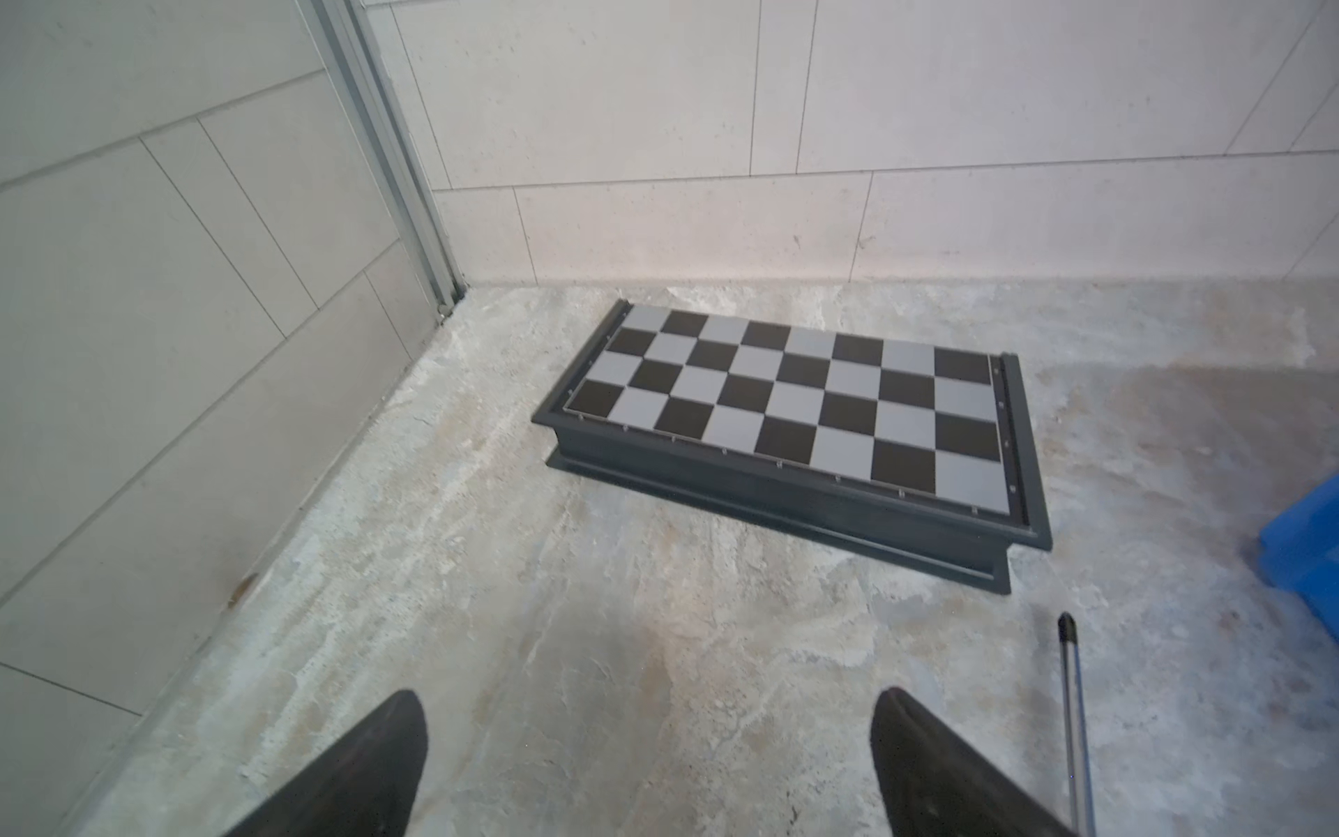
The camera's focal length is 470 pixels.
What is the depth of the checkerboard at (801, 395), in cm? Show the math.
Real size ≈ 22.3 cm
Endpoints: (596, 353), (1009, 439)
Size in pixels = √((1009 - 596)² + (439 - 353)²) = 422 px
Distance = focal length · real size / size in pixels = 470 · 22.3 / 422 = 24.8 cm
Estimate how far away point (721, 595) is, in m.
0.22
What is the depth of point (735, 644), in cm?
20.8
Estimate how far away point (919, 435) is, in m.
0.23
